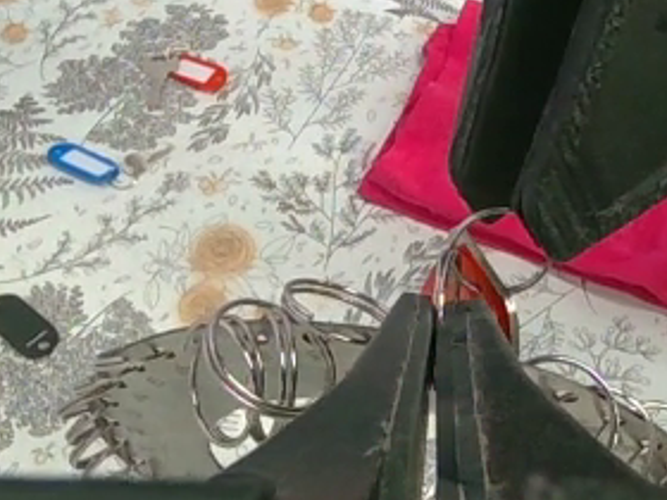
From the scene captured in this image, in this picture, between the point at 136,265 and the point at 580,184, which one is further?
the point at 136,265

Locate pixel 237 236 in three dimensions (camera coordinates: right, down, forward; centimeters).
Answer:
(-5.8, -0.9, 58.3)

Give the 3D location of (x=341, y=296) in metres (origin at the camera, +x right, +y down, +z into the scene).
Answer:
(0.006, 0.027, 0.552)

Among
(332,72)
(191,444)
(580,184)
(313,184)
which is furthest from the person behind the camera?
(332,72)

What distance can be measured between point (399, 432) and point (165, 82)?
0.601 m

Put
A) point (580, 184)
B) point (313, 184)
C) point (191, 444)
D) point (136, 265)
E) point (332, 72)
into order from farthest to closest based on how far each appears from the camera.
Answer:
point (332, 72), point (313, 184), point (136, 265), point (191, 444), point (580, 184)

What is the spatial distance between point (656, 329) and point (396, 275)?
0.532ft

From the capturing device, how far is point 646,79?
0.123 meters

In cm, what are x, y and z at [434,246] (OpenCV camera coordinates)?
(6.5, -0.3, 58.3)

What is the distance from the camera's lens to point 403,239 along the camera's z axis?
0.584 m

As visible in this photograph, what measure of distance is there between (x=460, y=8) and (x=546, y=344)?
1.015 feet

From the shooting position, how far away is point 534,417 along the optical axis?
92 mm

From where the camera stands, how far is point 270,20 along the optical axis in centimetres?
70.7

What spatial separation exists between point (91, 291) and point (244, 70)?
0.205 m

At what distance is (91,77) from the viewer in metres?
0.664

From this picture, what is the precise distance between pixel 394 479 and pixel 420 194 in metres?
0.514

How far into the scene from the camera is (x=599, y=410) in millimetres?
510

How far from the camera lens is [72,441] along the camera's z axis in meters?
0.500

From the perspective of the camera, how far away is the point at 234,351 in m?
0.529

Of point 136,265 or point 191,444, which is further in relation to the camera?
point 136,265

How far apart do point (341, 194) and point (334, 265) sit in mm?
57

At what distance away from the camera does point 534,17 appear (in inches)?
5.40
